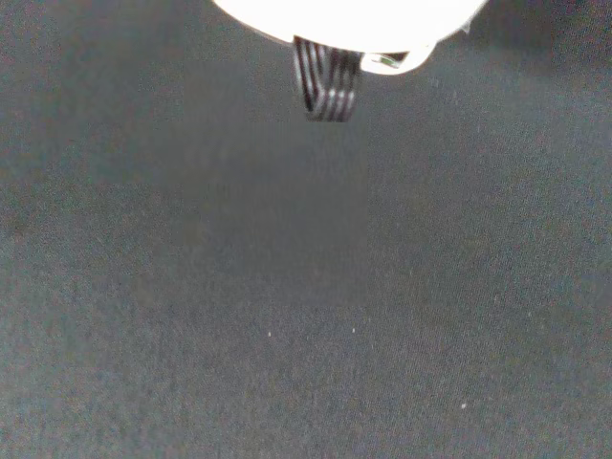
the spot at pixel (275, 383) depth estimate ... 20.8 cm
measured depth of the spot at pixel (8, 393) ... 21.5 cm
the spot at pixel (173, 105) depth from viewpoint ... 22.3 cm
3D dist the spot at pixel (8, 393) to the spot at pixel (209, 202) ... 10.1 cm
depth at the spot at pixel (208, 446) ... 20.7 cm
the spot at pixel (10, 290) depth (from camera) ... 22.0 cm
